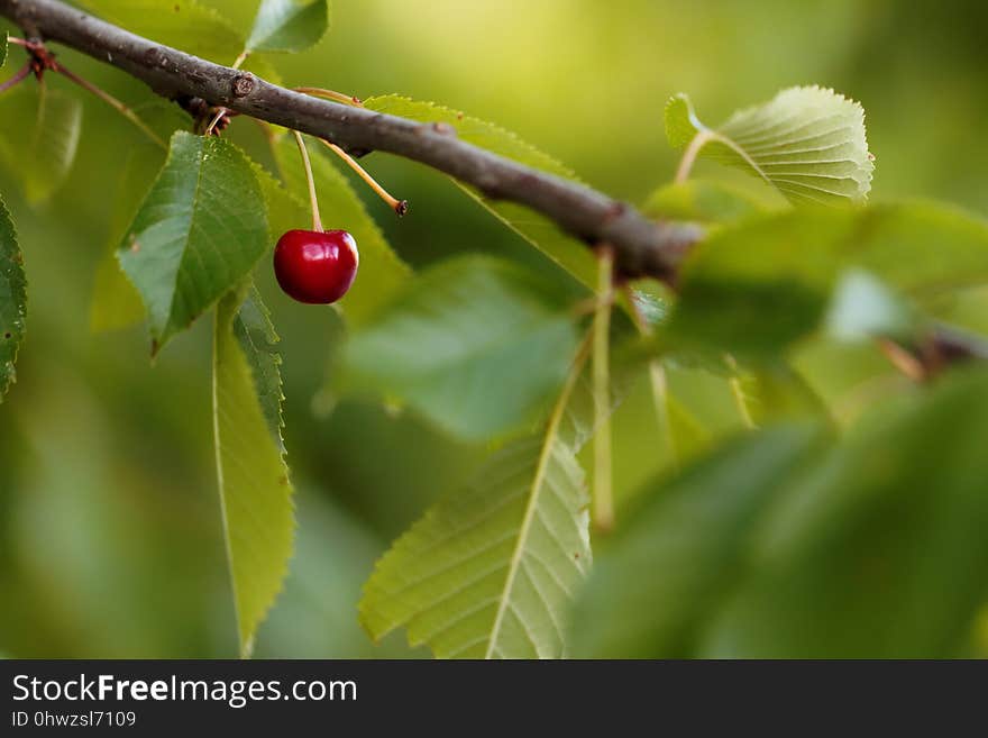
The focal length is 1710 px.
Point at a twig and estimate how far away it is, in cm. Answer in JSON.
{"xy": [368, 180], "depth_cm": 38.6}
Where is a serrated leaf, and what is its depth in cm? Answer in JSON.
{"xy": [250, 459], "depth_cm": 41.6}
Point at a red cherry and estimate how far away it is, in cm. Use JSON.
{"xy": [316, 264], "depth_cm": 40.3}
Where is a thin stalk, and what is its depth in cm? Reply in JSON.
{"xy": [603, 394], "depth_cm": 31.7}
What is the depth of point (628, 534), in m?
0.31
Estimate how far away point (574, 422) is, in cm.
37.5
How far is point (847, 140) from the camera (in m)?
0.40
